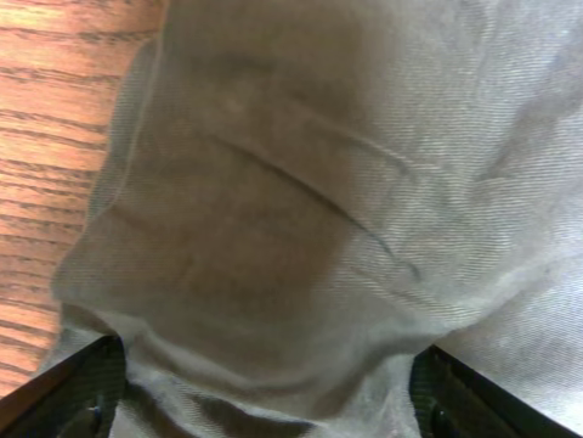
Can you tell how far the spot at [270, 66] is from the camera? Tell me briefly.
Close to 8.0 centimeters.
Measure the straight-line distance from the spot at [137, 281] to the spot at [210, 292]. Tell me briefly.
Roughly 1.8 centimeters in a straight line.
is the camera less than 4 centimeters away from the spot at [547, 200]
Write 1 for yes and 0 for no.
0
What's the distance from my viewpoint to the spot at [571, 376]? Tell me briefly.
Depth: 9.9 centimeters.
What depth does the camera see the spot at [137, 281] at? Answer in a sentence.
I'd say 9.4 centimeters.
How far are the spot at [279, 354] and the spot at [547, 200] from each other? Tell me briefly.
approx 6.9 centimeters
What is the depth value of the spot at [81, 287]? Answer in a sentence.
The spot at [81, 287] sits about 9.6 centimeters away.
So how far away from us is the spot at [210, 292] in this picture? Answer in a sentence.
It's roughly 9.4 centimeters from the lens.
